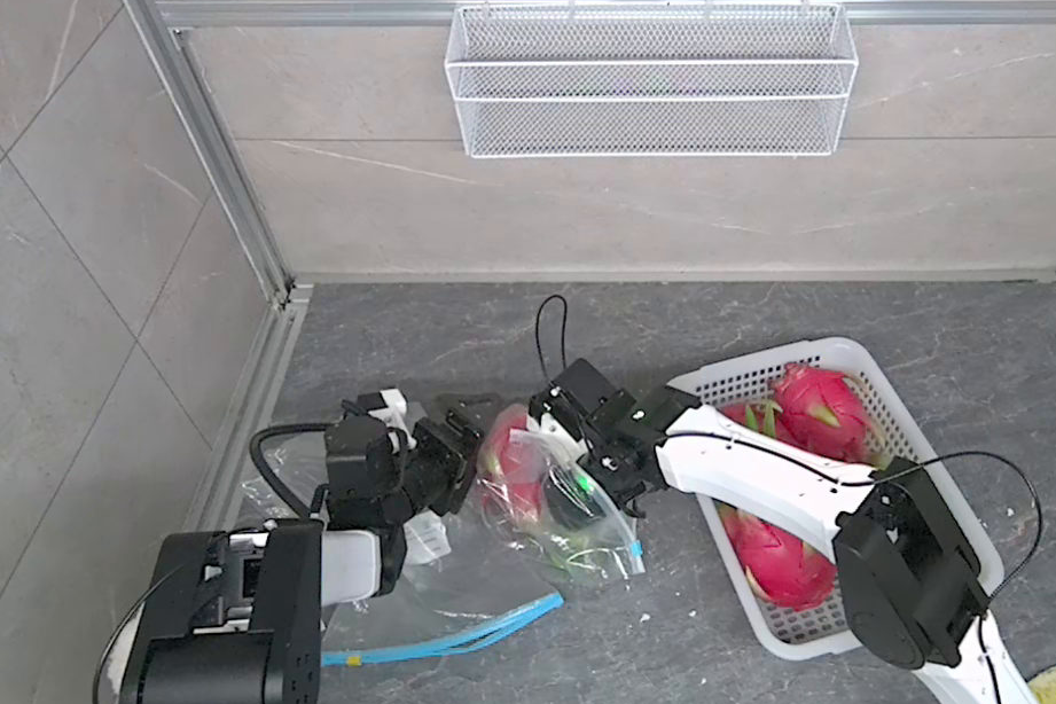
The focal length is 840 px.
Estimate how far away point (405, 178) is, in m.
1.133
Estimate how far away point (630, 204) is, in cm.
116.9
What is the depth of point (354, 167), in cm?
111.8
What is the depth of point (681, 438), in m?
0.676
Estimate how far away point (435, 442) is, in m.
0.853
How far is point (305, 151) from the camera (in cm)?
110.3
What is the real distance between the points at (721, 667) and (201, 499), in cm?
68.4
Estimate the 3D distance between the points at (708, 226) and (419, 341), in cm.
44.1
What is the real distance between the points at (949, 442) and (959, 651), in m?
0.494
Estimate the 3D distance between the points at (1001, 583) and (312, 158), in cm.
96.8
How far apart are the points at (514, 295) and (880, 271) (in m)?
0.553
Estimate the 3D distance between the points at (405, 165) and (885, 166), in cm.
64.1
